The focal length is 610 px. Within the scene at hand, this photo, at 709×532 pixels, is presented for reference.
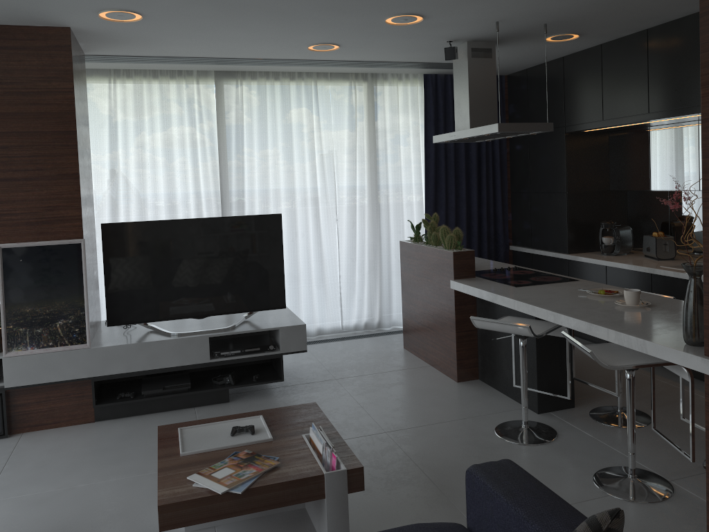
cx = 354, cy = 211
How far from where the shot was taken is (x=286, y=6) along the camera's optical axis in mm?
3623

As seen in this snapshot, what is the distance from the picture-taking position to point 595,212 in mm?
5665

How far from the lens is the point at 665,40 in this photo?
440cm

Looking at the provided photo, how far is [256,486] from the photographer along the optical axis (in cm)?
236

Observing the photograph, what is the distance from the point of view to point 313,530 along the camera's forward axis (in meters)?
2.64

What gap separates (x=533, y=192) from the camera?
6.07 m

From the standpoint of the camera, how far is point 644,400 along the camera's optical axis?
3984 millimetres

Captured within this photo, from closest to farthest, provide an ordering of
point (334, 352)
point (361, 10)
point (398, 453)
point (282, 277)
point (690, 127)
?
point (398, 453) → point (361, 10) → point (282, 277) → point (690, 127) → point (334, 352)

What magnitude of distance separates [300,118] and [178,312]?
234cm

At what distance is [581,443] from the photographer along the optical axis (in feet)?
11.1

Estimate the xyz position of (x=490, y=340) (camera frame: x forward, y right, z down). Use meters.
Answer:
(4.34, 0.97, 0.92)

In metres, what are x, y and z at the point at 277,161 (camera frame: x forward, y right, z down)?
(5.80, -0.73, -0.47)

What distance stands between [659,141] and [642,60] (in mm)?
836

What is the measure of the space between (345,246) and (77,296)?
2.73 m

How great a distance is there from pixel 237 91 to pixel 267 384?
2.64 metres

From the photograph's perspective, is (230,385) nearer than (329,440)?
No

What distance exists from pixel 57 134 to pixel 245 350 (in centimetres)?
188

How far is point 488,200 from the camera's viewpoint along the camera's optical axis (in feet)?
21.2

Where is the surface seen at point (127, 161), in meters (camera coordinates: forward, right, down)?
(5.41, -2.01, -0.44)

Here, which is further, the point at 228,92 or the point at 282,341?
the point at 228,92

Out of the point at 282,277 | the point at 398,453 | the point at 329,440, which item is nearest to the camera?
the point at 329,440

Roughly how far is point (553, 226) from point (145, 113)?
3.90m
